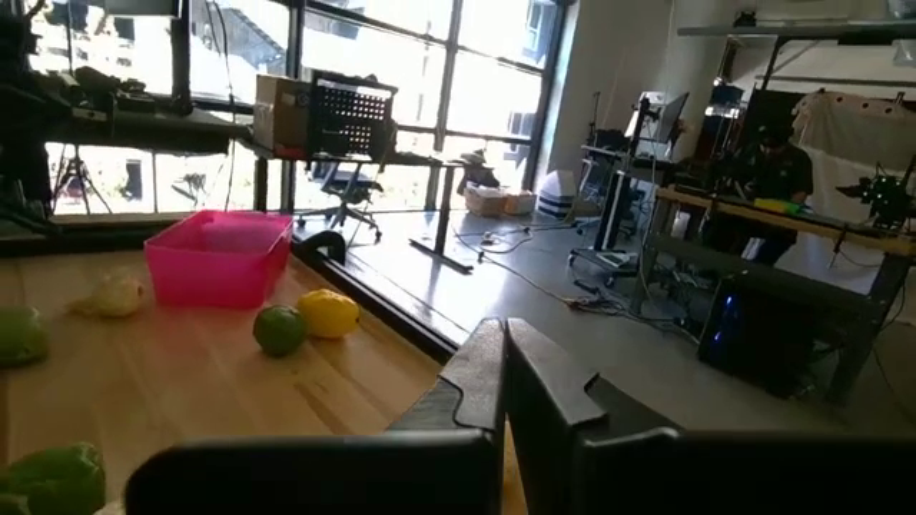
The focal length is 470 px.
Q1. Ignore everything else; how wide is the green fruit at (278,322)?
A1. roughly 4.6 cm

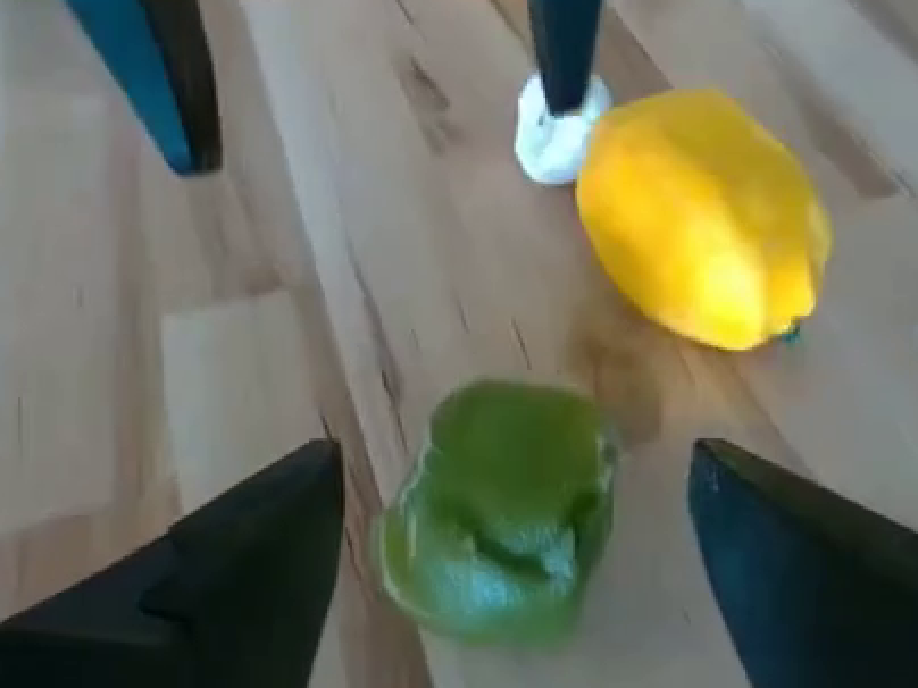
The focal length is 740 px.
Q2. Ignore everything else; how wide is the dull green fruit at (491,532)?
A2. roughly 3.6 cm

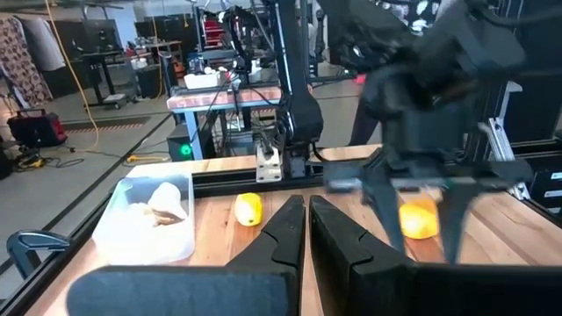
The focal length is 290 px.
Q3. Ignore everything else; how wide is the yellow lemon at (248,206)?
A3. roughly 4.5 cm

